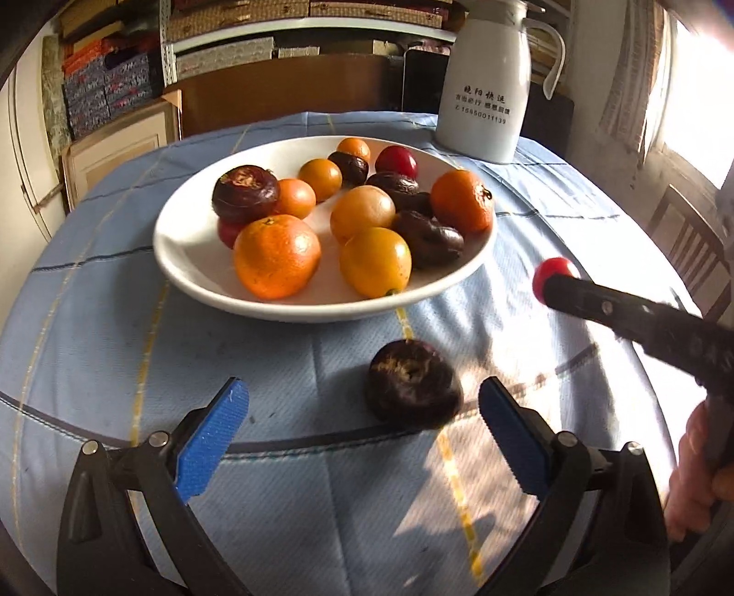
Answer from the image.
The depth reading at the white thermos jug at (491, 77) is 27 centimeters.
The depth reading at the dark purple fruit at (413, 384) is 11 centimeters.
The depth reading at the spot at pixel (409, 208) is 18 centimeters.
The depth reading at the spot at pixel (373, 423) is 12 centimeters.
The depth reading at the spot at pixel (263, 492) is 10 centimeters.
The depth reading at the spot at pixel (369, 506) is 10 centimeters.
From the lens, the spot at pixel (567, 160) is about 108 centimeters away.
